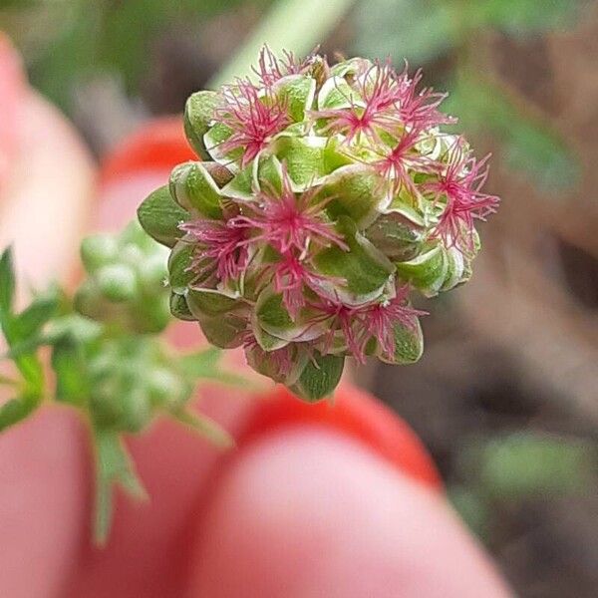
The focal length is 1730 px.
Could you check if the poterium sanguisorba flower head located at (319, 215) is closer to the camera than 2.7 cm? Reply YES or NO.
NO
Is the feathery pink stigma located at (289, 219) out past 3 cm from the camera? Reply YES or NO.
YES
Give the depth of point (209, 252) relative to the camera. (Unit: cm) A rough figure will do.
6 cm
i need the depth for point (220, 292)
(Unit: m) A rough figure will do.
0.06 m
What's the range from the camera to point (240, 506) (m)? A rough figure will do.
0.09 m
